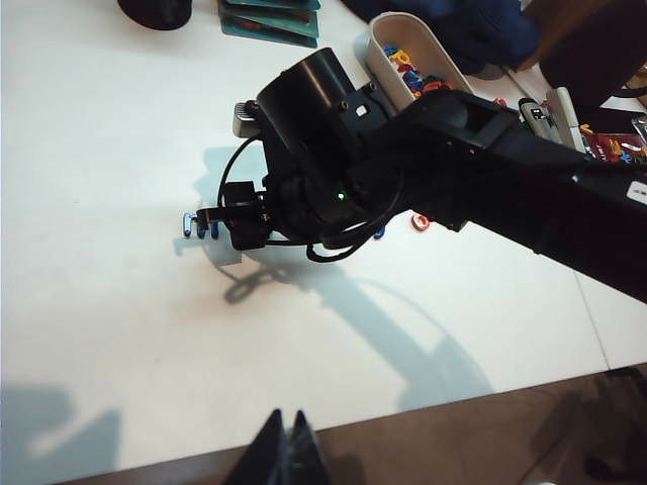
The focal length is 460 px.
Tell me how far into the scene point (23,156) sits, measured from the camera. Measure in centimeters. Close to 43.0 cm.
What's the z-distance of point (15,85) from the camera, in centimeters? It's 45.2 cm away.
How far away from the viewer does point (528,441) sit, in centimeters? It's 141.0 cm away.
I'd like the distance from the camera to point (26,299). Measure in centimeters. Looks like 38.7 cm.
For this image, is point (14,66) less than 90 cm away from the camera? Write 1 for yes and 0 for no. 1
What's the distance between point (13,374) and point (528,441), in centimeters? Close to 143.8 cm.
